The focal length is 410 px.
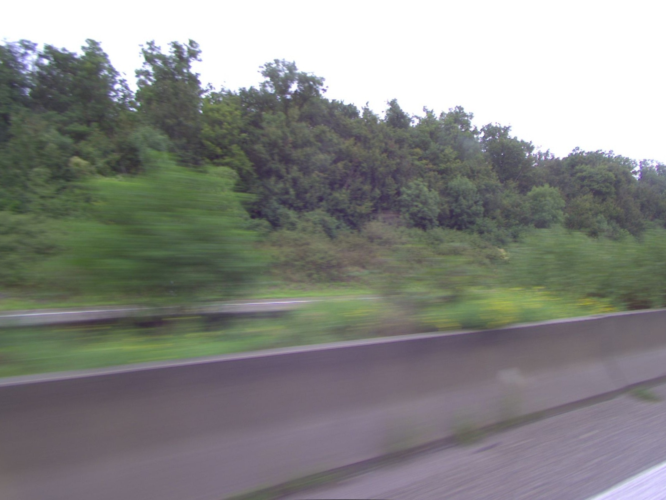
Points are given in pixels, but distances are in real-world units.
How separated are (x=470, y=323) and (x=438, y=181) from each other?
4314 centimetres

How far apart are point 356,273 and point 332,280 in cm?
48

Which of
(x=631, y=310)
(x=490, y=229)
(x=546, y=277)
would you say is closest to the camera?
(x=631, y=310)

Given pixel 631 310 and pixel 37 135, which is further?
pixel 37 135

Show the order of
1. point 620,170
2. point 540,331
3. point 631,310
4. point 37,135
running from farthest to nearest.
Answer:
point 620,170
point 37,135
point 631,310
point 540,331

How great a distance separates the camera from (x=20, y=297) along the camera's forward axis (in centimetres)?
382

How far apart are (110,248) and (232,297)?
3.88 ft

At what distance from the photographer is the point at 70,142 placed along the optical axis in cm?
3357

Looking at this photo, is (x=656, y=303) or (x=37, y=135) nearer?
(x=656, y=303)

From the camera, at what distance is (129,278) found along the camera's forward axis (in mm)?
3659

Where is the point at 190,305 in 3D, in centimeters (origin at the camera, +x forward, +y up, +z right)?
(377, -48, -129)

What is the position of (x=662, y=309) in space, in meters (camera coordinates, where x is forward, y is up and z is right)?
(5.58, -0.80, 4.61)

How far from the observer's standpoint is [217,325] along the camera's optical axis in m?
3.57

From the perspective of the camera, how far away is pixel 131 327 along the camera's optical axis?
12.5 feet

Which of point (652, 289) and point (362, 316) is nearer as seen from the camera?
point (362, 316)

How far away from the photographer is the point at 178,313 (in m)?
3.99

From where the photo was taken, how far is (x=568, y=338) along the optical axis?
428 cm

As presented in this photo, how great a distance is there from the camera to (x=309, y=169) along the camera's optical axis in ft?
123

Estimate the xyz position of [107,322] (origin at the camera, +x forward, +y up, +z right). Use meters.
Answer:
(4.10, -0.68, -2.21)

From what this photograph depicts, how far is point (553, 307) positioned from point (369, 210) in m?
36.4

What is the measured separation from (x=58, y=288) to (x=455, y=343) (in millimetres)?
3693

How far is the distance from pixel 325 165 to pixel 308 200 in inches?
161

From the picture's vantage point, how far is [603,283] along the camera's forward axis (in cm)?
515
